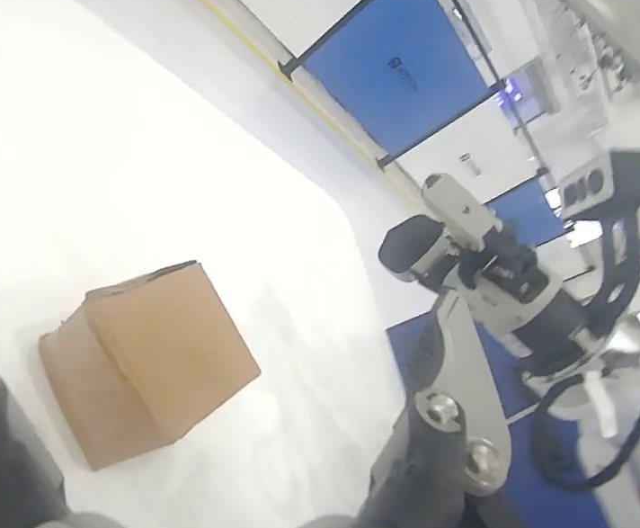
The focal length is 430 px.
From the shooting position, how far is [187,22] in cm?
232.5

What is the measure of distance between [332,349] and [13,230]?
0.378 metres

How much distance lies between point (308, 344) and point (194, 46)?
7.448 feet

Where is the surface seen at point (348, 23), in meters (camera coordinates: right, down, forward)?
(0.197, -1.682, 3.151)

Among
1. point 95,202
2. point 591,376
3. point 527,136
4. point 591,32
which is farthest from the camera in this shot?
point 591,32

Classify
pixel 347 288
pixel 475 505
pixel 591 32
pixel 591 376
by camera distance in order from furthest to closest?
pixel 591 32 > pixel 347 288 > pixel 591 376 > pixel 475 505

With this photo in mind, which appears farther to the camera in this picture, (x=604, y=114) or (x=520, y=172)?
(x=604, y=114)

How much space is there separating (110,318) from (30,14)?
349mm

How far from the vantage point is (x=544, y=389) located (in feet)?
1.121

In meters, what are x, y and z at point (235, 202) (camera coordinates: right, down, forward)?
(-0.099, -0.073, 0.505)

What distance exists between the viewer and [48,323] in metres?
0.236

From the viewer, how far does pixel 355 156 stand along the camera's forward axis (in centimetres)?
390.5

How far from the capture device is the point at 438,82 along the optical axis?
369.8 cm

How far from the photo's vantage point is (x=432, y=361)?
0.366 ft

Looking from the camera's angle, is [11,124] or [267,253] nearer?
[11,124]

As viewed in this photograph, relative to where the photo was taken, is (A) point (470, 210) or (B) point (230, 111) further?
(B) point (230, 111)

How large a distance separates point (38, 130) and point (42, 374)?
0.198 metres

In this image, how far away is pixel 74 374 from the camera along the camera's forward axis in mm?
202

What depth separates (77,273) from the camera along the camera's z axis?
272 mm

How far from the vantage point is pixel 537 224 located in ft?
16.703

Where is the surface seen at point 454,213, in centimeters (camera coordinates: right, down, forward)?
(8.1, -3.1, 29.1)

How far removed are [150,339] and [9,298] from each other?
10.2 centimetres

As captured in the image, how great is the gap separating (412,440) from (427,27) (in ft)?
12.138
